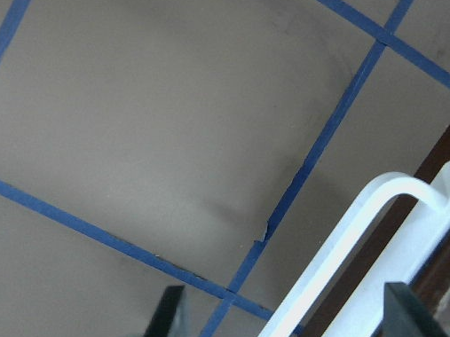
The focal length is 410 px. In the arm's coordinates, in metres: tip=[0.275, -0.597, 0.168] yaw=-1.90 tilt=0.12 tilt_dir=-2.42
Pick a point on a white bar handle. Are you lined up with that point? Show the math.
White bar handle: pixel (443, 199)
Spot straight below the gripper: (246, 191)
Gap right in the image ≈ 0.071 m
Gap up in the image ≈ 0.035 m
Image right, in the arm's axes = (cos(yaw), sin(yaw)) = (cos(-1.90), sin(-1.90)) = (-0.323, -0.946)
Image up, in the arm's axes = (-sin(yaw), cos(yaw)) = (0.946, -0.323)
Move = gap right × image right + gap up × image up = 0.071 × (-0.323, -0.946) + 0.035 × (0.946, -0.323) = (0.010, -0.078) m
New position = tip + move = (0.275, -0.597) + (0.010, -0.078) = (0.285, -0.675) m
Distance to move = √(0.010² + (-0.078)²) = 0.079 m
Lined up (within 0.02 m)? 0.079 ≥ 0.02, so no
